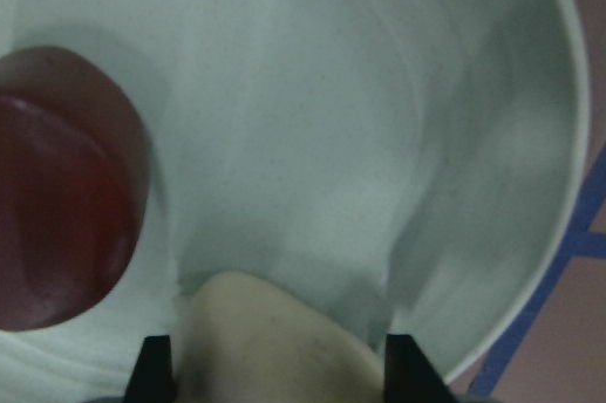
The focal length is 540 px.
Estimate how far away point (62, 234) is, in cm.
11.2
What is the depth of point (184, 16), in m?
0.129
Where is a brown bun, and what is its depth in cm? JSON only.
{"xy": [33, 203], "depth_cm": 10.8}
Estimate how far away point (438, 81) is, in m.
0.137
